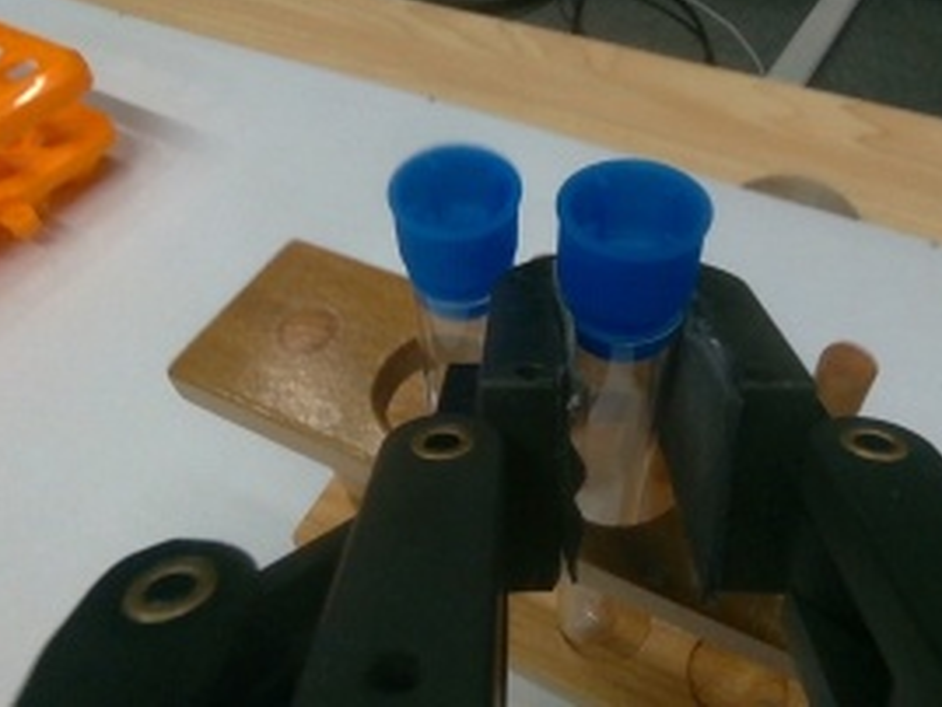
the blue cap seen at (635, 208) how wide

14mm.

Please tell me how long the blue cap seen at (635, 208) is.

20mm.

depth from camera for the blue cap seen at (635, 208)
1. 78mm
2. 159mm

1

